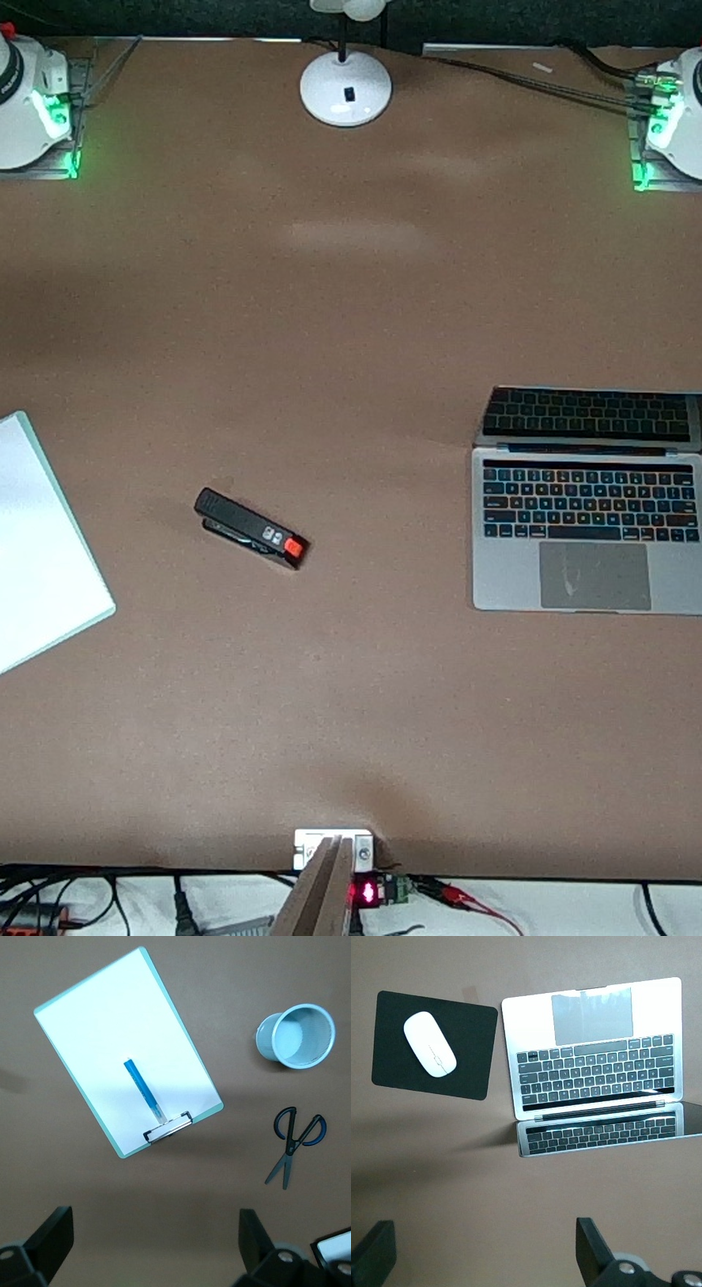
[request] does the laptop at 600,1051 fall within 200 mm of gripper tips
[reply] nope
